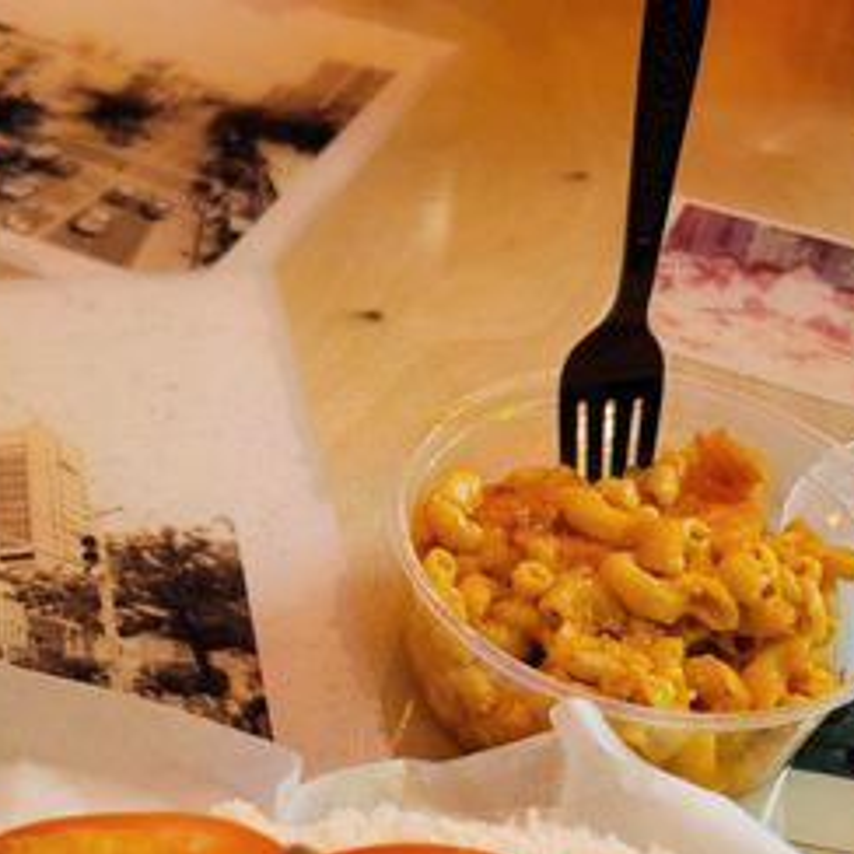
The camera's distance to the plastic cup of mac and cheese @ 687,617 comes out to 51 centimeters.
The camera sees the macaroni and cheese @ 642,579 at a depth of 51 centimeters.
